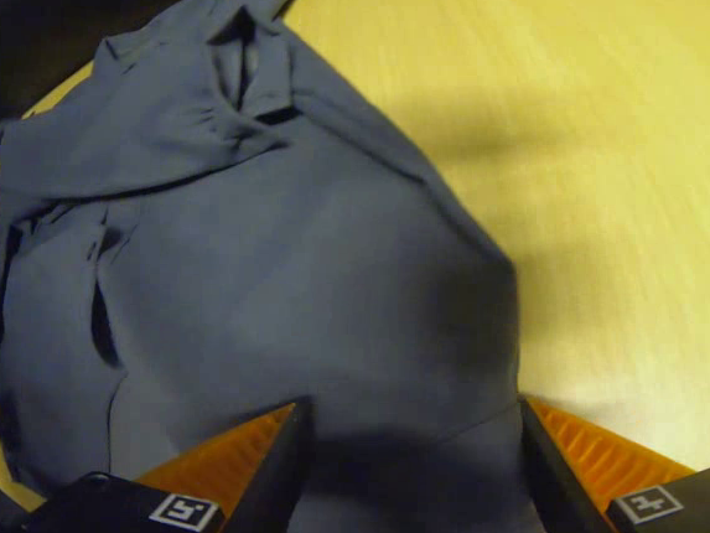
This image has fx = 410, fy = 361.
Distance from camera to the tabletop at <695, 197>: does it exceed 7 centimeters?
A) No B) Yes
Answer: B) Yes
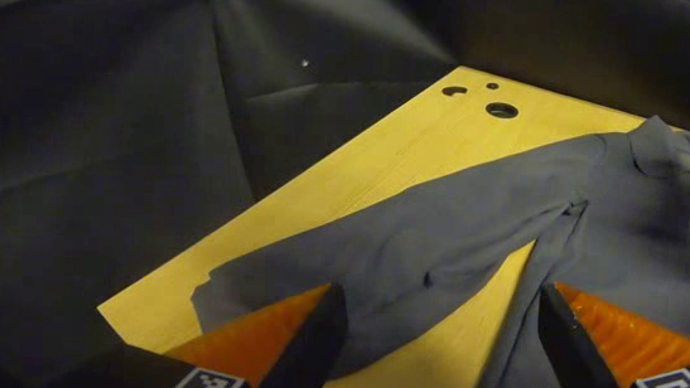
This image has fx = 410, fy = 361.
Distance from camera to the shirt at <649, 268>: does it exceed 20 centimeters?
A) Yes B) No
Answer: A) Yes
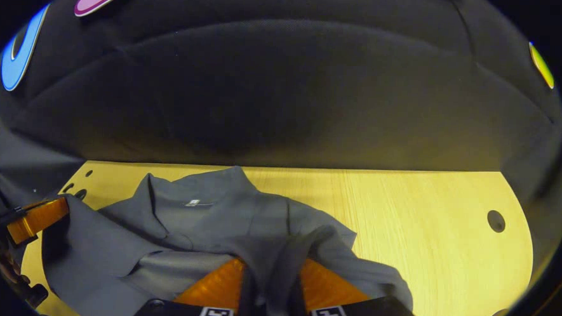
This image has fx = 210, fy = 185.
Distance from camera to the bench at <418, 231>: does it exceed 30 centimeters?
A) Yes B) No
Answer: B) No
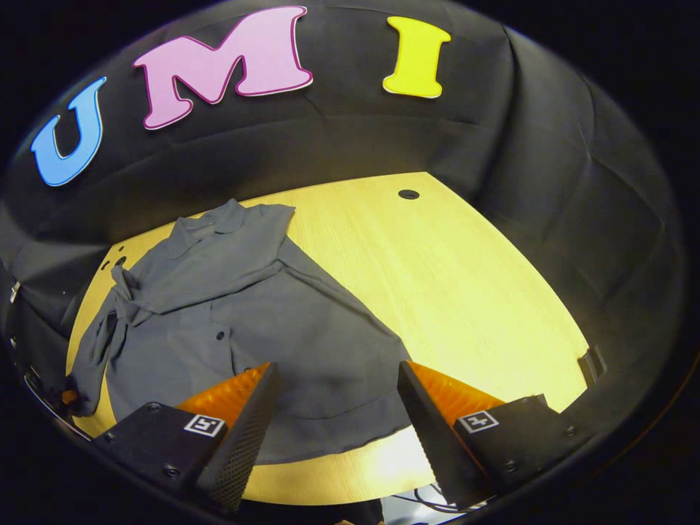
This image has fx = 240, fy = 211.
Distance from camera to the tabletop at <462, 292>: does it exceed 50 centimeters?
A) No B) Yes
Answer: A) No
